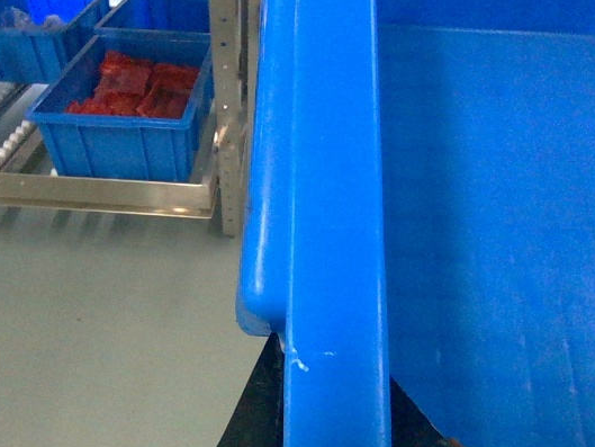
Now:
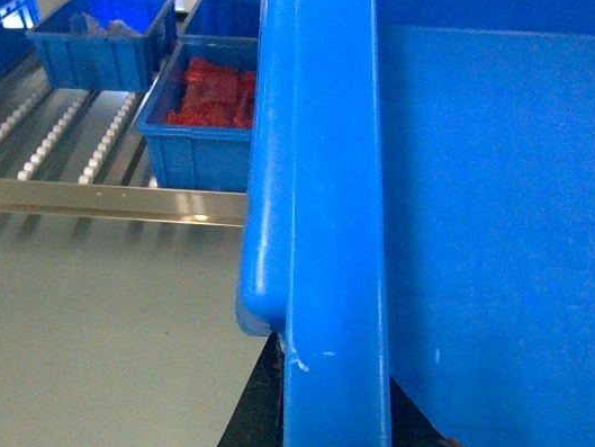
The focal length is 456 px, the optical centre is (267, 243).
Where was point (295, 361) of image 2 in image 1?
moved
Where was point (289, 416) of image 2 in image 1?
moved
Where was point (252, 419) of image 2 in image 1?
on the gripper
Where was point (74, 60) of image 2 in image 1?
out of view
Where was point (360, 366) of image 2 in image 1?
on the gripper
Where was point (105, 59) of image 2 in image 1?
[26, 52]
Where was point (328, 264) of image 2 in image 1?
moved
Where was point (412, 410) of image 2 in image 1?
on the gripper
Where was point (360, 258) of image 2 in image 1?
moved
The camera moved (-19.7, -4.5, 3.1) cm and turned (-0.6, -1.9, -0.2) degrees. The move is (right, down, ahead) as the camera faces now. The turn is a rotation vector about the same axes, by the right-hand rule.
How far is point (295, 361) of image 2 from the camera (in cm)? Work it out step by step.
In image 1: it moved, so can't triangulate
Depth by eye ~ 6.5 cm
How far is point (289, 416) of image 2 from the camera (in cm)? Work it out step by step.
In image 1: it moved, so can't triangulate
Depth by eye ~ 6.4 cm
